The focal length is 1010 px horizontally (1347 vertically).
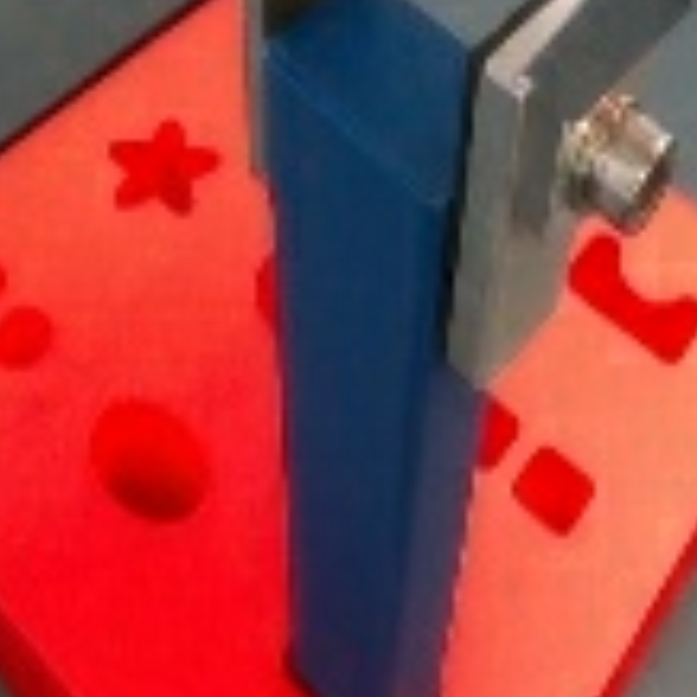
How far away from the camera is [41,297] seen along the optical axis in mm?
302

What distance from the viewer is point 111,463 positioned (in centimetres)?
28.9

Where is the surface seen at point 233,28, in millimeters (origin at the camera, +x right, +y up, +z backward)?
(-44, 90, -384)

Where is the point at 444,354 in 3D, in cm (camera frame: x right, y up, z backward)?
(1.4, -0.1, -15.2)

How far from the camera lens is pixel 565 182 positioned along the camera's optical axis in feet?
0.420

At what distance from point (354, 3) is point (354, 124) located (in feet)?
0.064

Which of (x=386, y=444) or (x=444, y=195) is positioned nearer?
(x=444, y=195)

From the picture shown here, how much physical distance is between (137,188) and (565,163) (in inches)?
9.34

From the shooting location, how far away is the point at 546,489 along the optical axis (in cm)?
28.9

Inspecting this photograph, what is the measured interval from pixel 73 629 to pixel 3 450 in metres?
0.049

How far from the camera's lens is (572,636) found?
25.1 centimetres

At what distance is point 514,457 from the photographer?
0.280 meters

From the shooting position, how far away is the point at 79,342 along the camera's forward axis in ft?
0.962

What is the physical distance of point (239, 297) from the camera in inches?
12.07

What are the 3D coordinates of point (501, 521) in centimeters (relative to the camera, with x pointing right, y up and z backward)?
(4.1, -3.5, -26.8)

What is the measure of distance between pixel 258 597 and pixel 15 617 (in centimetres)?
6.0

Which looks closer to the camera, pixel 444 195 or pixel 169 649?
pixel 444 195

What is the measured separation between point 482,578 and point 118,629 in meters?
0.093

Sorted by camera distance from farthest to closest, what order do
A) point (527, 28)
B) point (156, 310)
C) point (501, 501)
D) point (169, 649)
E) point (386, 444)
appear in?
point (156, 310) > point (501, 501) > point (169, 649) > point (386, 444) > point (527, 28)

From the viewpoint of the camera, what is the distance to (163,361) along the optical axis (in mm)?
291

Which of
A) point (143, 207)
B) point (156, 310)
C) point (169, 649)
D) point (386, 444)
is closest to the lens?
point (386, 444)

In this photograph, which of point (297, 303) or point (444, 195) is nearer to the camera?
point (444, 195)

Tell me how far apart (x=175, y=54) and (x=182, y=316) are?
103 millimetres
